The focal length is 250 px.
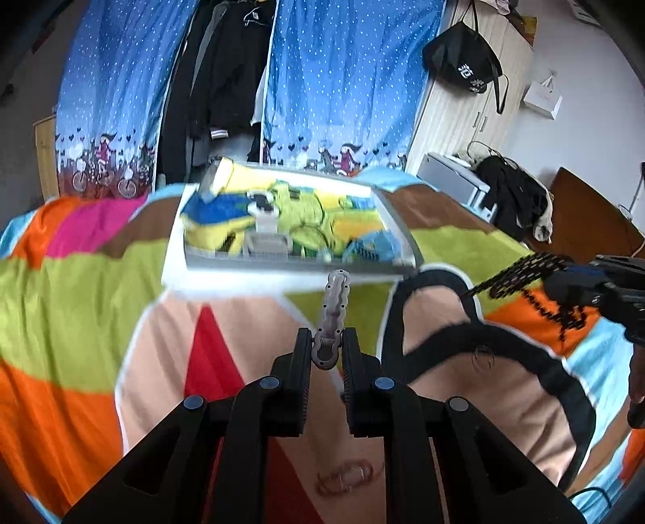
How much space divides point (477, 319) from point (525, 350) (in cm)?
12.4

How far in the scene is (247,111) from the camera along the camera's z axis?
2.732 ft

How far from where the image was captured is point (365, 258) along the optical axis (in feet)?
1.102

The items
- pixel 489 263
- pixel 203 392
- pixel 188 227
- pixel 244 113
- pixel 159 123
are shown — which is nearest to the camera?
pixel 203 392

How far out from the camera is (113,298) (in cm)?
22.5

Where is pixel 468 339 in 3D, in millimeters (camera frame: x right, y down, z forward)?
(246, 115, 358)

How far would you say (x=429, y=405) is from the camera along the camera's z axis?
71mm

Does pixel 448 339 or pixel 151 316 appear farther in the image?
pixel 448 339

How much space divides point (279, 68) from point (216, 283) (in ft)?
2.691

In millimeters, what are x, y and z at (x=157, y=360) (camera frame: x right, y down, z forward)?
(-175, 95, 206)

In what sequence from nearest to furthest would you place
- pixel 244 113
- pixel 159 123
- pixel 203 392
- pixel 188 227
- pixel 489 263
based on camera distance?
pixel 203 392
pixel 188 227
pixel 489 263
pixel 159 123
pixel 244 113

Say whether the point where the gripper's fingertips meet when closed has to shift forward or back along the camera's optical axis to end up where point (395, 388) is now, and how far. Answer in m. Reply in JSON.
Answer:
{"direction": "back", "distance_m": 0.056}

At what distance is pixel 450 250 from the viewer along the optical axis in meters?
0.449

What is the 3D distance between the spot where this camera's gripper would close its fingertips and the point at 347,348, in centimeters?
3.1

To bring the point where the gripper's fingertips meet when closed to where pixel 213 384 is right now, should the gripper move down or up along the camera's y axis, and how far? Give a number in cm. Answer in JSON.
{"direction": "down", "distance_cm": 8.3}

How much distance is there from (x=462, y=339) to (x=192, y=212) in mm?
456

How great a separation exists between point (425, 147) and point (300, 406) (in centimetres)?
127.3

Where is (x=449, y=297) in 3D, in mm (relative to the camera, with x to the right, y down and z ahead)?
(224, 46, 400)

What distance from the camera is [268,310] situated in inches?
11.35

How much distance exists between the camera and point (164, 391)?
190mm

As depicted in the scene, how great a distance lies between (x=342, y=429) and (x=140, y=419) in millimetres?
223

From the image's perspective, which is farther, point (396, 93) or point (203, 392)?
point (396, 93)

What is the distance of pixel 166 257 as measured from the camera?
27.4 cm

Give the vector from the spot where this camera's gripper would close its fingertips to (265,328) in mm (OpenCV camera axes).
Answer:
(-68, 32, 147)

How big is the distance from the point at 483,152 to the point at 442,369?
1.171 m

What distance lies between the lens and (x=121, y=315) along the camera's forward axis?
216 millimetres

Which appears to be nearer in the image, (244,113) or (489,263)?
(489,263)
